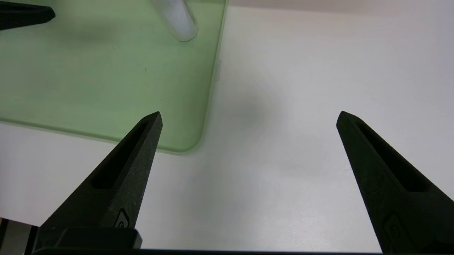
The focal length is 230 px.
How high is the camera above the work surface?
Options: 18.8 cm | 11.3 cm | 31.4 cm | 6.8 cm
31.4 cm
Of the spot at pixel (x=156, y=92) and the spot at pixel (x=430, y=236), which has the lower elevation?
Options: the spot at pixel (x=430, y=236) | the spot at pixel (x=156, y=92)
the spot at pixel (x=156, y=92)
